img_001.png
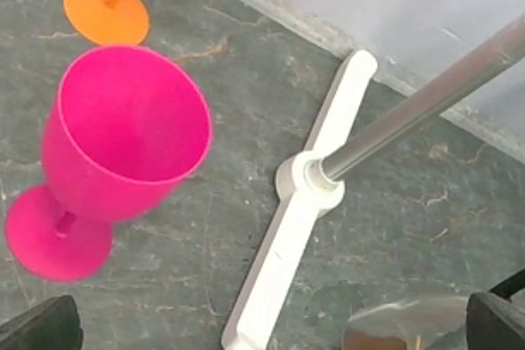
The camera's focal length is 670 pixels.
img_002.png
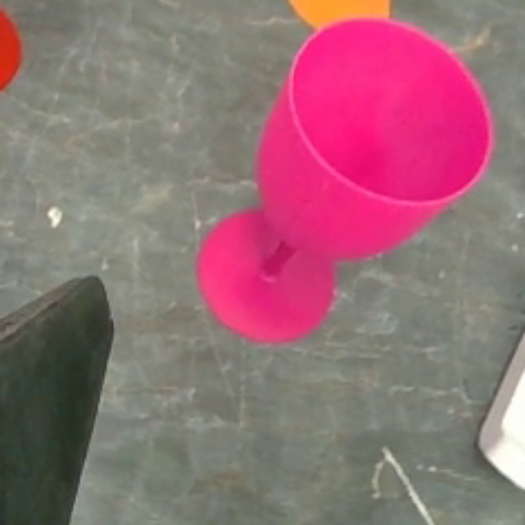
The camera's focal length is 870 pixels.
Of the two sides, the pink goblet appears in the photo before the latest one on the left.
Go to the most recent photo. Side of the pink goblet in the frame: right.
